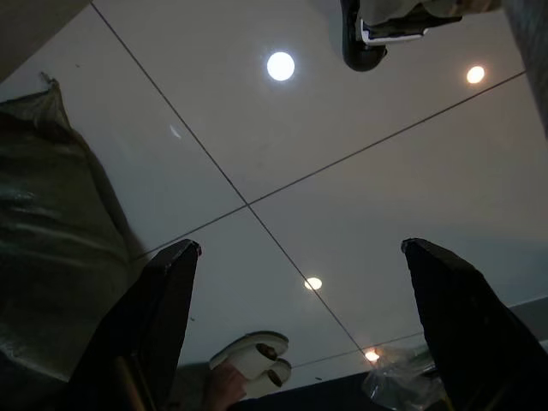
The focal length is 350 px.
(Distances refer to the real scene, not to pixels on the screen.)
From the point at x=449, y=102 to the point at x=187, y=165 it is 18.7 inches.
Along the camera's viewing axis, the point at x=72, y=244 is 22.8 inches out.
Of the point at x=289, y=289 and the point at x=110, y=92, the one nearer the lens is the point at x=110, y=92.
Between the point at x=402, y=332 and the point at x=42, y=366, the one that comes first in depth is the point at x=42, y=366.
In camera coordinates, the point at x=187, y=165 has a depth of 25.7 inches.
